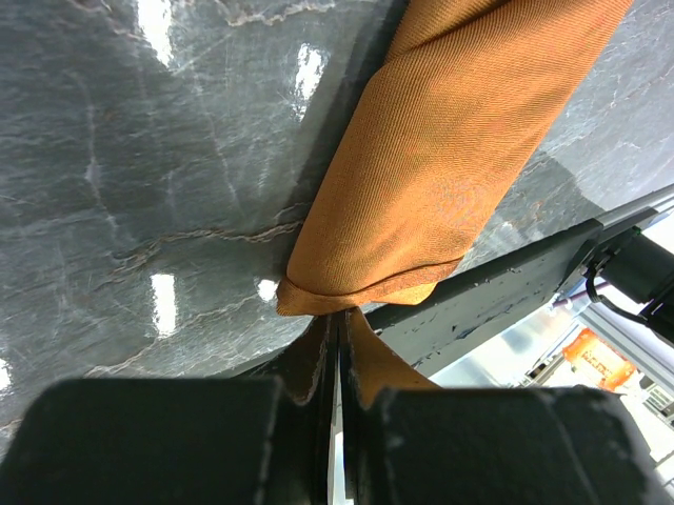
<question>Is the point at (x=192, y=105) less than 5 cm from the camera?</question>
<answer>no</answer>
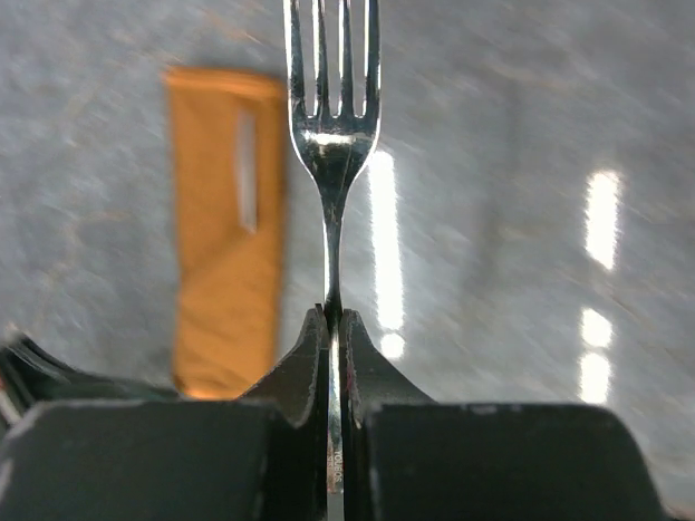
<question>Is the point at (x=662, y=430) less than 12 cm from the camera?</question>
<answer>no</answer>
